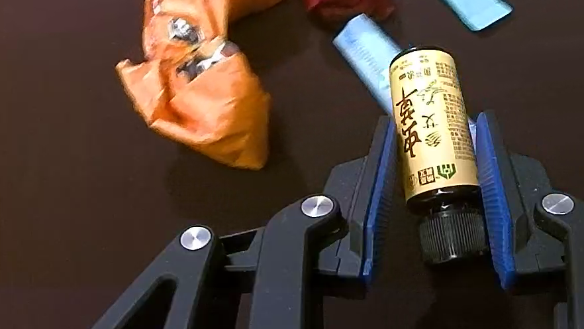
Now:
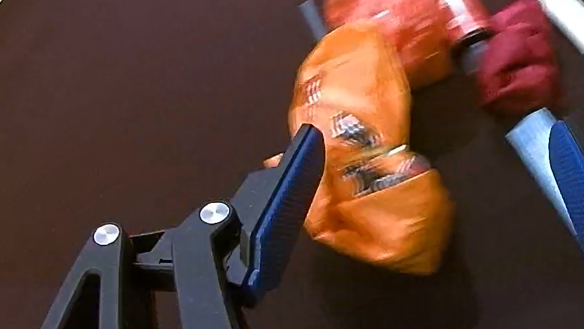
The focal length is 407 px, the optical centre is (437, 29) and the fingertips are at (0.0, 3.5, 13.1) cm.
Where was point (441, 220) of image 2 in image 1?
[253, 104]
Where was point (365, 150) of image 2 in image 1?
[192, 45]
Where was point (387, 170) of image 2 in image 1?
[205, 56]
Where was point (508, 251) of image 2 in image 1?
[330, 145]
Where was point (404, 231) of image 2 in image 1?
[219, 111]
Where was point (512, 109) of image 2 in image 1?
[335, 16]
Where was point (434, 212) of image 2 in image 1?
[243, 93]
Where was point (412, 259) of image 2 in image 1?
[231, 142]
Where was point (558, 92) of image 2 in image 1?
[382, 1]
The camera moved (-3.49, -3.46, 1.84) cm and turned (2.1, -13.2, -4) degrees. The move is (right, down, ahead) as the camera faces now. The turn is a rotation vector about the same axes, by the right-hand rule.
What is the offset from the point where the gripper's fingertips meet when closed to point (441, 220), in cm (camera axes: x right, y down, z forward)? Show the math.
In image 1: (253, 104)
Lens distortion: too large to triangulate
Depth by eye ≈ 12.2 cm
Right of the camera ≈ 0.2 cm
Down from the camera ≈ 6.2 cm
Offset = (right, down, depth) − fingertips = (0.2, 6.2, 12.2) − (0.0, 3.5, 13.1) = (0.2, 2.7, -0.9) cm
Between the fingers? no
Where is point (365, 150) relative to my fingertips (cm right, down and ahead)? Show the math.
In image 1: (192, 45)
Lens distortion: large, but it mostly cancels out here
With the camera's turn undone = (192, 45) rotated by (-2.1, 13.2, 4) degrees = (305, 45)
Shift in y = 45 − 150 = -105 px
Pixels from centre = 45 − 29 = 16 px
Depth = (focal length × move down − pixels from centre × move ahead) / shift = (407 × (-3.46) − 16 × 1.84) / (-105) = (-1408.22 − 29.44) / (-105) = -1437.66 / (-105) = 13.7 cm
Right of the camera = (x − centre x) × depth / focal length = (365 − 437) × 13.7 / 407 = -2.4 cm
Down from the camera = (y − centre y) × depth / focal length = (150 − 29) × 13.7 / 407 = 4.1 cm
Offset = (right, down, depth) − fingertips = (-2.4, 4.1, 13.7) − (0.0, 3.5, 13.1) = (-2.4, 0.6, 0.6) cm
Between the fingers? maybe
